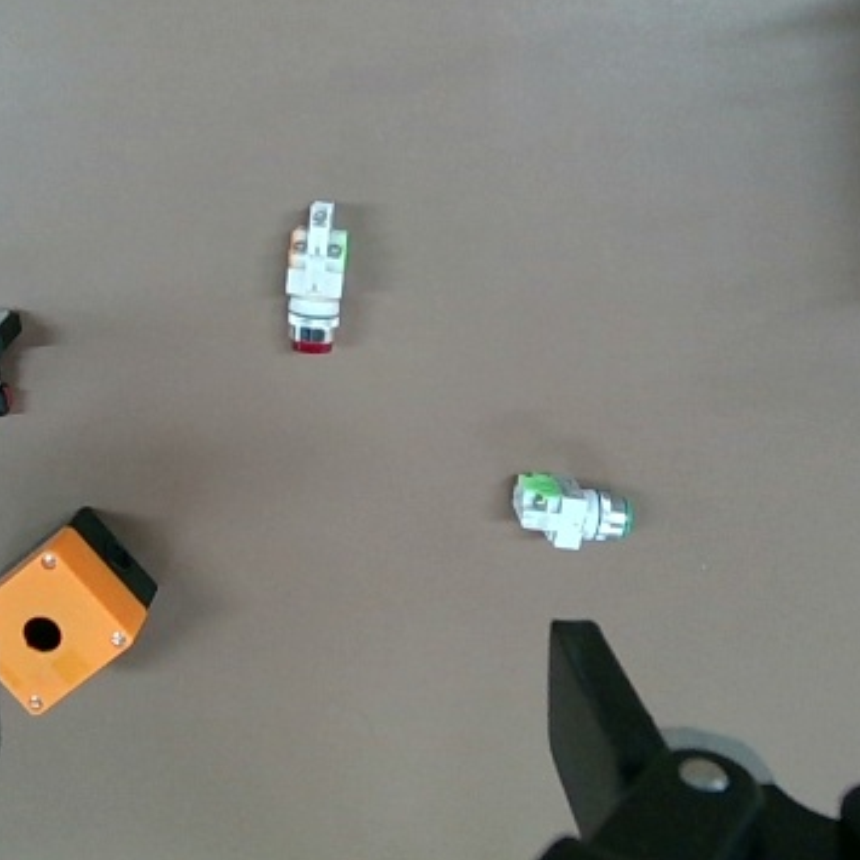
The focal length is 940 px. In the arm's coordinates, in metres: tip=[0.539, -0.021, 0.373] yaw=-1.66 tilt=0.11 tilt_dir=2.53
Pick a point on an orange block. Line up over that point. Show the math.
Orange block: at (64, 614)
Spot straight below the gripper: (354, 281)
Offset right in the picture ≈ -0.159 m
Offset up in the picture ≈ -0.172 m
Picture right, in the arm's axes = (cos(yaw), sin(yaw)) = (cos(-1.66), sin(-1.66)) = (-0.089, -0.996)
Picture up, in the arm's axes = (-sin(yaw), cos(yaw)) = (0.996, -0.089)
Move = offset right · picture right + offset up · picture up = -0.159 · (-0.089, -0.996) + (-0.172) · (0.996, -0.089) = (-0.157, 0.174) m
Goal = tip + move = (0.539, -0.021) + (-0.157, 0.174) = (0.382, 0.153) m
Distance to move = √((-0.157)² + 0.174²) = 0.234 m
Lined up before moving (within 0.02 m)? 0.234 ≥ 0.02, so no
